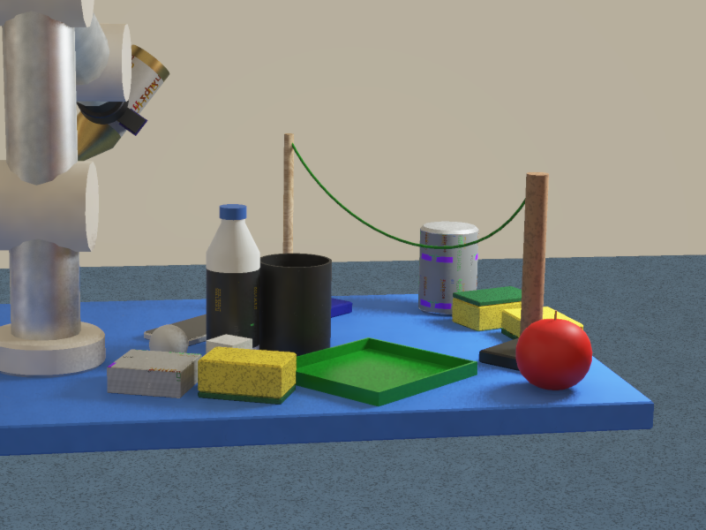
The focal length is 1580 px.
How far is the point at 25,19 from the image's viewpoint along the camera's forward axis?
1.619 metres

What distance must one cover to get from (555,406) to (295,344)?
318mm

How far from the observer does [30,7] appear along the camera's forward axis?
5.287 feet

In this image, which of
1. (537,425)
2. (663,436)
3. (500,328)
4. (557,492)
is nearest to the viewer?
(537,425)

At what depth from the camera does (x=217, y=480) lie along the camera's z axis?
377.4 centimetres

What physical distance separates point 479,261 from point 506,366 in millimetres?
4757

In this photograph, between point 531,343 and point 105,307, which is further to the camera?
point 105,307

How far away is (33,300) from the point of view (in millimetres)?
1684

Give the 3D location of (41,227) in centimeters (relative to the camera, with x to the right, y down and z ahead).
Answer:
(-32.7, -3.9, 165.9)

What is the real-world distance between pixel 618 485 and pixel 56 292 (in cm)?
236.8

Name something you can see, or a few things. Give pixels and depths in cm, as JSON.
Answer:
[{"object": "can", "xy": [446, 265], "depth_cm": 197.2}, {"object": "box", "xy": [153, 374], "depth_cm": 161.0}]

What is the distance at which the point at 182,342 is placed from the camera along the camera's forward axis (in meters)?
1.727

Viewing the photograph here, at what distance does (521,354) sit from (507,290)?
12.99 inches

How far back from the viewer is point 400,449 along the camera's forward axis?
13.249 feet

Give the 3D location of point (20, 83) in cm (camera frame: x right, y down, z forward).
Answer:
(-34.4, -18.8, 163.5)

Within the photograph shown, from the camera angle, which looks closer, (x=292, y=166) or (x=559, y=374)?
(x=559, y=374)

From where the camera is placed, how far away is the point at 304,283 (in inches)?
69.08

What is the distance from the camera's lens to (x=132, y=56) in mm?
2183
